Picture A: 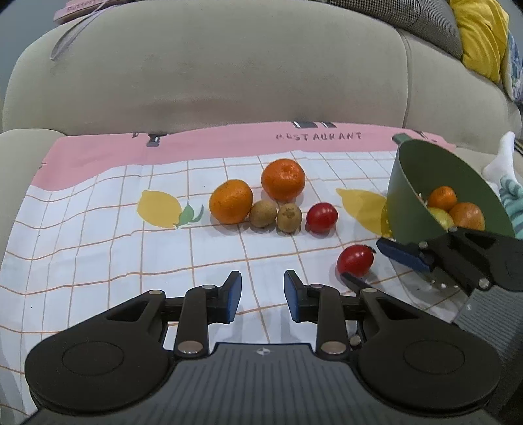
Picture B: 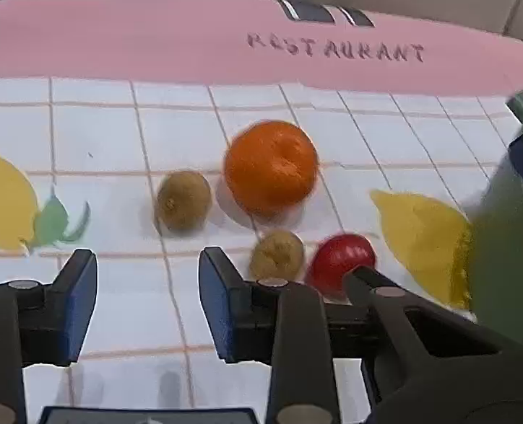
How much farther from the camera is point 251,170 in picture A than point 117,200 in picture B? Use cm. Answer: 5.6 cm
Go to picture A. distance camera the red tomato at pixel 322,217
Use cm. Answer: 23.6 cm
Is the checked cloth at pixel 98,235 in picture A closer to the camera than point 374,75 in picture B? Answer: yes
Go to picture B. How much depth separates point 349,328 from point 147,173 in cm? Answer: 17.3 cm
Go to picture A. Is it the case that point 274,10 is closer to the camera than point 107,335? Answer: no
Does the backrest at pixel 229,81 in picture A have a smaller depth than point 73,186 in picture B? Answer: no
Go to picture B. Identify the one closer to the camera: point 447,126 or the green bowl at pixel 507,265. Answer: the green bowl at pixel 507,265
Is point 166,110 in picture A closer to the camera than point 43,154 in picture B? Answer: no
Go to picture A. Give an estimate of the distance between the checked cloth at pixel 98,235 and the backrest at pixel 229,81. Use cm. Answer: 33.0 cm
